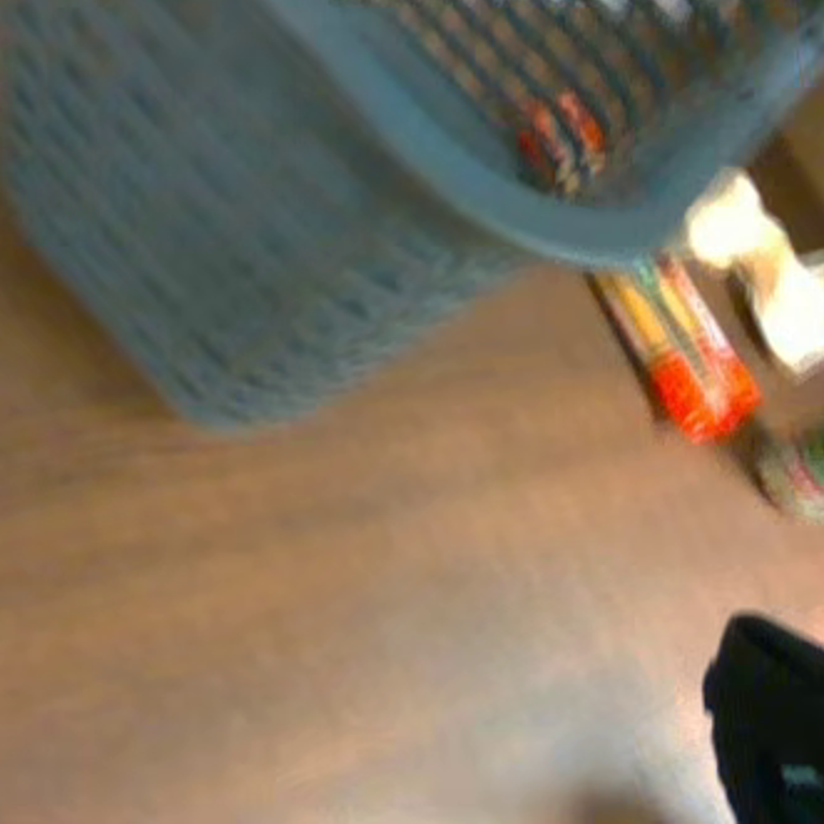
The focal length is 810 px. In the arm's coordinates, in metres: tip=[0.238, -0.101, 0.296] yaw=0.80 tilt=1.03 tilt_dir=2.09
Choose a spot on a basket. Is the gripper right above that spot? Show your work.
Basket: pixel (270, 98)
Going straight down, the gripper lands at: (8, 784)
Error right in the image ≈ 0.015 m
Error up in the image ≈ 0.170 m
Image right, in the arm's axes = (cos(yaw), sin(yaw)) = (cos(0.80), sin(0.80)) = (0.697, 0.717)
Image up, in the arm's axes = (-sin(yaw), cos(yaw)) = (-0.717, 0.697)
Move = error right * image right + error up * image up = 0.015 * (0.697, 0.717) + 0.170 * (-0.717, 0.697) = (-0.111, 0.129) m
Target = tip + move = (0.238, -0.101) + (-0.111, 0.129) = (0.127, 0.028) m
Distance to move = sqrt((-0.111)^2 + 0.129^2) = 0.170 m
Lined up (within 0.02 m)? 0.170 >= 0.02, so no
